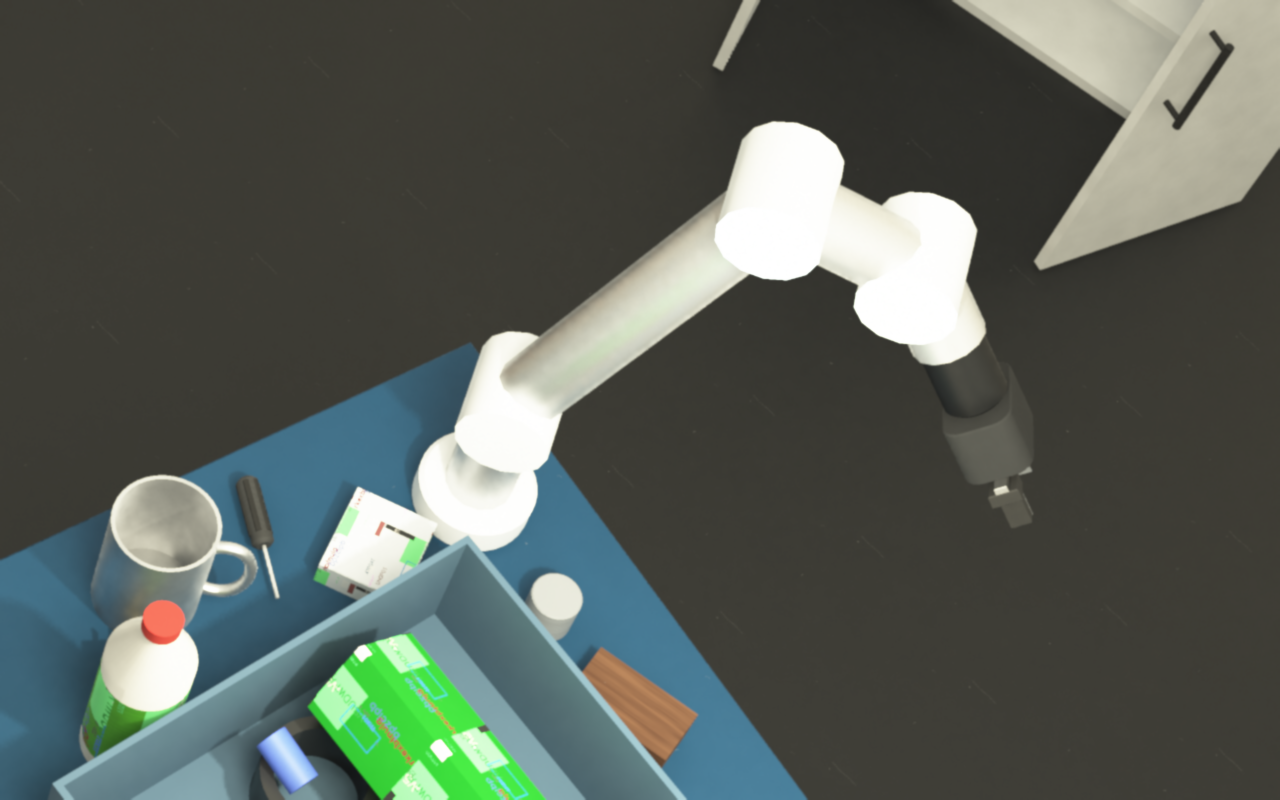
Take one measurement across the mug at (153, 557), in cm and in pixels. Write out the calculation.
Real size ≈ 12.5 cm
Opposite edges: (91, 597), (219, 517)
Apparent size = √((219 − 91)² + (597 − 517)²) = 151 px
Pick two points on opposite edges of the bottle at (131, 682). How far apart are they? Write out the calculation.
Real size ≈ 7.2 cm
Opposite edges: (107, 641), (155, 721)
Apparent size = √((155 − 107)² + (721 − 641)²) = 93 px
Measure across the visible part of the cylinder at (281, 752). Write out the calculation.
Real size ≈ 4.5 cm
Opposite edges: (270, 736), (303, 784)
Apparent size = √((303 − 270)² + (784 − 736)²) = 58 px
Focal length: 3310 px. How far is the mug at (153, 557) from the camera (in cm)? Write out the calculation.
Depth = focal length × real size / apparent size = 3310 × 12.5 / 151 = 274.0 cm
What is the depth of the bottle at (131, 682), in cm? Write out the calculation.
Depth = focal length × real size / apparent size = 3310 × 7.2 / 93 = 256.3 cm
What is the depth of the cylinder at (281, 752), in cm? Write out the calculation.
Depth = focal length × real size / apparent size = 3310 × 4.5 / 58 = 256.8 cm
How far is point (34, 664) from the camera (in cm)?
259.6
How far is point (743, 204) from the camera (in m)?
2.343
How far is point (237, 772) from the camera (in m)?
2.591
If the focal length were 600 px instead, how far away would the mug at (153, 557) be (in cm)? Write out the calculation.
Depth = focal length × real size / apparent size = 600 × 12.5 / 151 = 49.7 cm
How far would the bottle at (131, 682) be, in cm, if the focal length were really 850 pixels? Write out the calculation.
Depth = focal length × real size / apparent size = 850 × 7.2 / 93 = 65.8 cm
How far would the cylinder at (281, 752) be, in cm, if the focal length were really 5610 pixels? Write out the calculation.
Depth = focal length × real size / apparent size = 5610 × 4.5 / 58 = 435.3 cm
